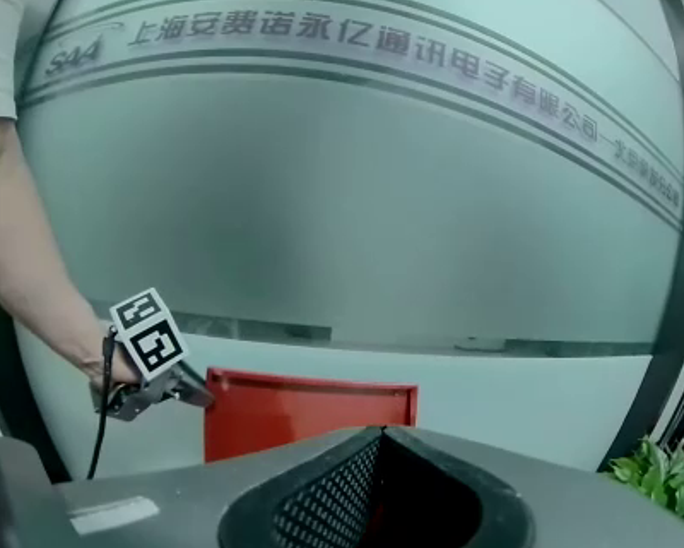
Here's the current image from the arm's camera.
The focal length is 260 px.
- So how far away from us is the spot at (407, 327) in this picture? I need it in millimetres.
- 456 mm
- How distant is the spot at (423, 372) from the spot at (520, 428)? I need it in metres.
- 0.366 m
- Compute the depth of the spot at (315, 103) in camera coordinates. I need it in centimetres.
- 38.6 cm
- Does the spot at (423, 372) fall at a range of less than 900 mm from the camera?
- yep
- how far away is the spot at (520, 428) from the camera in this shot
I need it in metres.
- 0.500 m
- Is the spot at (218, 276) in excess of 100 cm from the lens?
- nope
